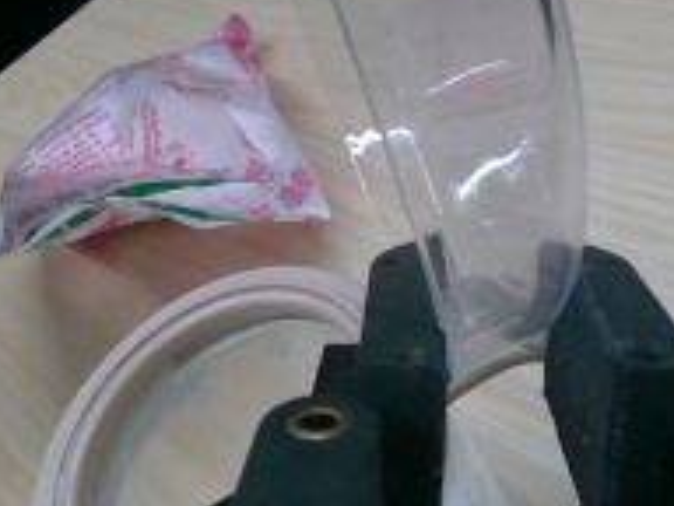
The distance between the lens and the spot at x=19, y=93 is 51.9 centimeters.
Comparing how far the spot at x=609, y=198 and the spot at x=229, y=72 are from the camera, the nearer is the spot at x=609, y=198.
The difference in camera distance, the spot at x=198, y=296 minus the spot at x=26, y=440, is -13.5 centimeters.
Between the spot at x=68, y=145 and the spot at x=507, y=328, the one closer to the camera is the spot at x=507, y=328.
